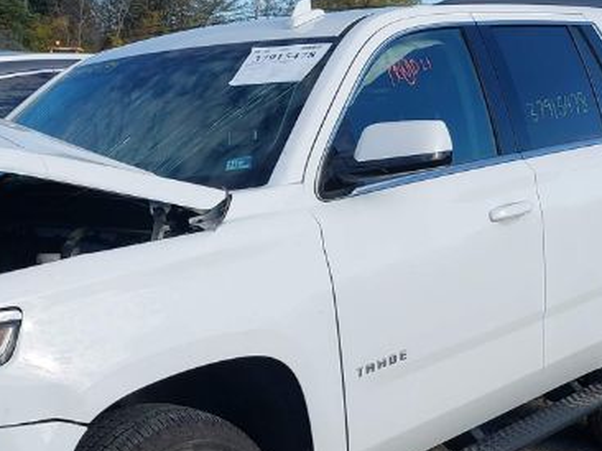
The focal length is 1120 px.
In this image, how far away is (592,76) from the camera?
5.08 m

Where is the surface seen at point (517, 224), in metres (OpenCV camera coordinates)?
(0.78, 0.00, 4.23)

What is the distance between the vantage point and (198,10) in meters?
49.4

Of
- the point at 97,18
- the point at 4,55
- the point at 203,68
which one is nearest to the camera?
the point at 203,68

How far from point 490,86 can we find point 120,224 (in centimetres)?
166

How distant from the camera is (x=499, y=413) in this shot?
4332 millimetres

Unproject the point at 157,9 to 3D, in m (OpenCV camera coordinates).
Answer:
(-6.37, -9.55, 49.80)

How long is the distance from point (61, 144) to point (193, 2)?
48483 mm

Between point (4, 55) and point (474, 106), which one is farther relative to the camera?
point (4, 55)

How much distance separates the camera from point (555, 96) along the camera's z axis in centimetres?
479

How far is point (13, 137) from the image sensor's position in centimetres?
319

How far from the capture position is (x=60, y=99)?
15.4ft

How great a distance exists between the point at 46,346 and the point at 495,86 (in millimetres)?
2389

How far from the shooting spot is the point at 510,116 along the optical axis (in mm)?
4478

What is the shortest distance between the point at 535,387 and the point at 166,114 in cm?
178

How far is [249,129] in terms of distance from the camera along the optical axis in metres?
3.80

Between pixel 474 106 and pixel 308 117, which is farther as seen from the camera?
pixel 474 106

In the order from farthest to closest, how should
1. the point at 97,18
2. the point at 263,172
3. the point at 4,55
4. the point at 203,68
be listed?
the point at 97,18
the point at 4,55
the point at 203,68
the point at 263,172

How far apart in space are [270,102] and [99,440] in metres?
1.46

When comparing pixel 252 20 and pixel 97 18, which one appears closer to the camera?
pixel 252 20

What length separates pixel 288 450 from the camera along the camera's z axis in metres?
3.47

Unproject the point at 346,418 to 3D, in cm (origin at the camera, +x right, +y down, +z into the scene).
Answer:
(14, 60, 350)

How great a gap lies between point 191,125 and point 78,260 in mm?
1190
